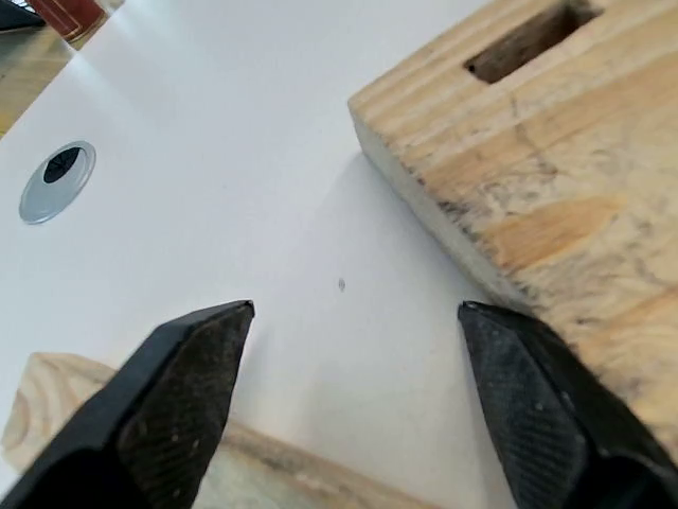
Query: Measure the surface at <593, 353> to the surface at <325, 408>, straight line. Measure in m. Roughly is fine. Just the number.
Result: 0.08
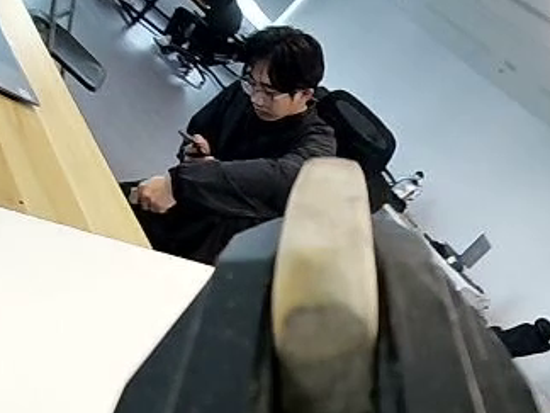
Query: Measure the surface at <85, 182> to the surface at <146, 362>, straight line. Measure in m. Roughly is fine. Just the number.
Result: 0.63
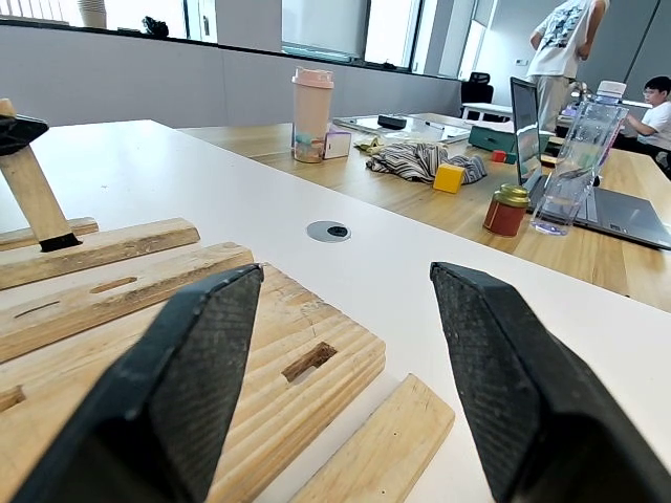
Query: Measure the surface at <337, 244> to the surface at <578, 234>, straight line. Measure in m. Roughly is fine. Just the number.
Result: 0.40
